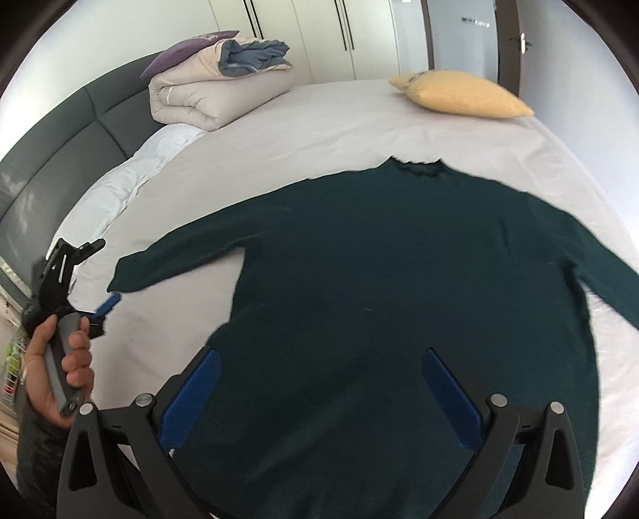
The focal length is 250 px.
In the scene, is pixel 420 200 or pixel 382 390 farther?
pixel 420 200

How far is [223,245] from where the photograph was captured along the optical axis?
13.62 inches

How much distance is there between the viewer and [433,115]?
22.17 inches

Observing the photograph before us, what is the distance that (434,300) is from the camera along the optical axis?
22.7 centimetres

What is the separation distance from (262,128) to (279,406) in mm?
807

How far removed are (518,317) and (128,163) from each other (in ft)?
4.280

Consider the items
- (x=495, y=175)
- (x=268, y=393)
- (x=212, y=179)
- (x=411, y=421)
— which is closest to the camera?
(x=411, y=421)

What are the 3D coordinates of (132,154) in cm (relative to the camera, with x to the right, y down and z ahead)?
(-100.5, -64.2, 90.7)

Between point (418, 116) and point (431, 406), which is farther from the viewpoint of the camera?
point (418, 116)

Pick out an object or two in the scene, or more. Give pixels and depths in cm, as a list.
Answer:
- bed (319,132): 58.0 cm
- dark green sweater (399,288): 24.4 cm

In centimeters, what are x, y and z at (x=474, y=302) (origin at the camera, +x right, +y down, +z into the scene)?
(15.7, 2.9, 21.5)

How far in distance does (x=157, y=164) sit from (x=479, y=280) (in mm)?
1109

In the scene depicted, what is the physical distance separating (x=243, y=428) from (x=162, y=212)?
0.533 meters

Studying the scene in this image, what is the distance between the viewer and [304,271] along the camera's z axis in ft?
0.926

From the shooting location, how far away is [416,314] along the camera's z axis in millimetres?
223

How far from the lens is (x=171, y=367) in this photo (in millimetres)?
246

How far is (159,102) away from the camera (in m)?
0.831

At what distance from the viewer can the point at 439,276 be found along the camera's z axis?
242 mm
